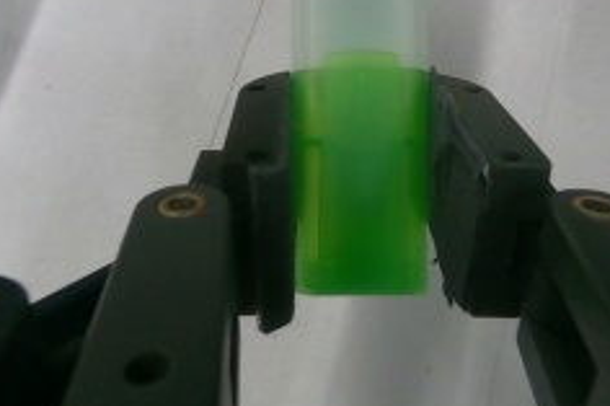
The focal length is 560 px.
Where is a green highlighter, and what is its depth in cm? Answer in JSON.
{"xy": [360, 6], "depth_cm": 8.7}
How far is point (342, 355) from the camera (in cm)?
14.6
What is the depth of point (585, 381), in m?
0.071
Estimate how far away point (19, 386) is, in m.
0.059
